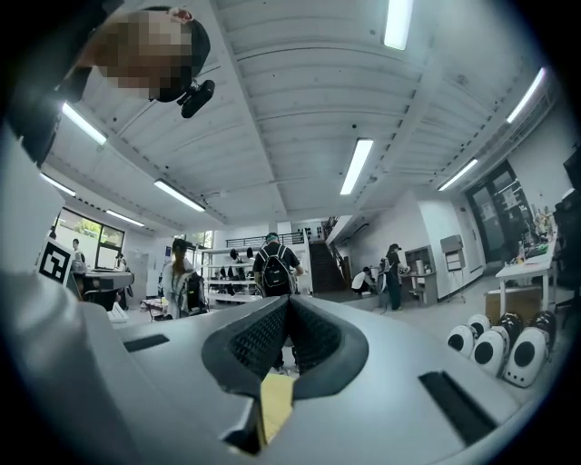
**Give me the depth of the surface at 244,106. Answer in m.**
I'd estimate 1.04 m.

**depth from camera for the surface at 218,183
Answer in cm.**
I'd say 234 cm.

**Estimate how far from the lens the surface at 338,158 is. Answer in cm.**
It's about 204 cm away.

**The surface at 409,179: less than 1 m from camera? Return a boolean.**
false

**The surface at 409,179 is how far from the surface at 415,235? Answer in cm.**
Just about 135 cm.

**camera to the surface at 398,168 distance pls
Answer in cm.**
219 cm from the camera.

